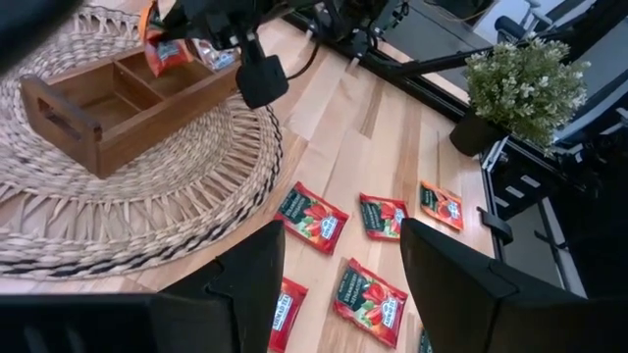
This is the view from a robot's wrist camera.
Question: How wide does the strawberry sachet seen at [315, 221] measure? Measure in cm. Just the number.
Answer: 7.4

